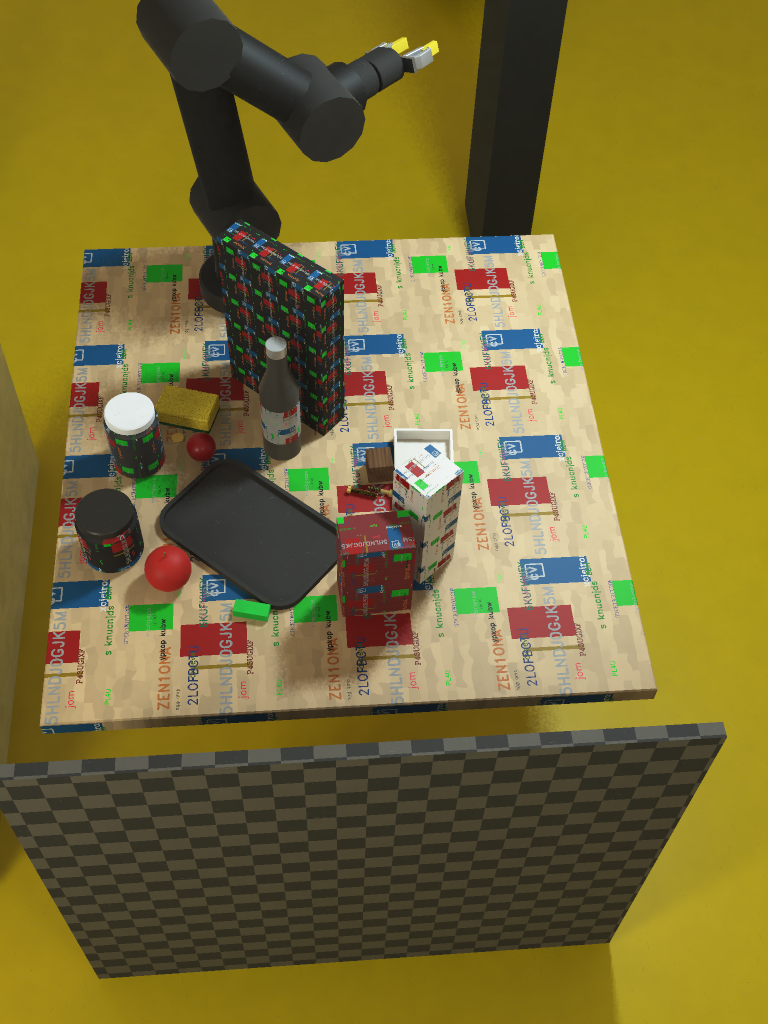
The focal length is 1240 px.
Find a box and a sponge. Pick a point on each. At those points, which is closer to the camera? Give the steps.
Box: pixel (375, 562), depth ~ 167.0 cm
Sponge: pixel (187, 409), depth ~ 195.1 cm
Depths: 167.0 < 195.1
Answer: box
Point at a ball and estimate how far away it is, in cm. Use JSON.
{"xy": [201, 447], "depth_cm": 189.7}
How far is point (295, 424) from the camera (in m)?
1.882
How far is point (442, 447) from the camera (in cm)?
195.6
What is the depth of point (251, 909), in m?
1.842
